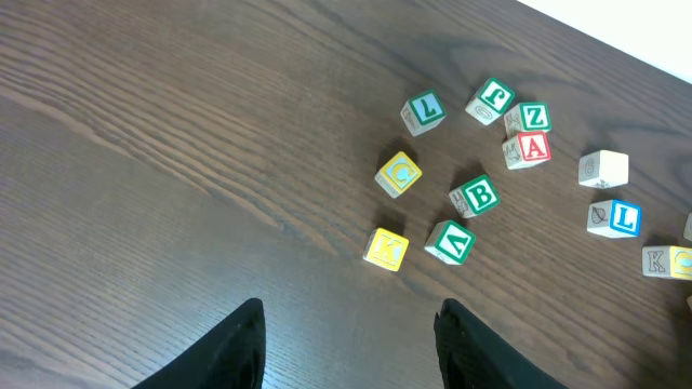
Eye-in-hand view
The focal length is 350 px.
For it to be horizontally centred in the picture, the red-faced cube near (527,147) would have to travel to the left.
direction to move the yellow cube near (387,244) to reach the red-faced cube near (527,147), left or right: right
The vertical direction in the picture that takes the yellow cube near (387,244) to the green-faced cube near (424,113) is up.
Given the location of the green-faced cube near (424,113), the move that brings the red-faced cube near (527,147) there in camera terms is 4.0 in to the left, 1.2 in up and 0.2 in back.
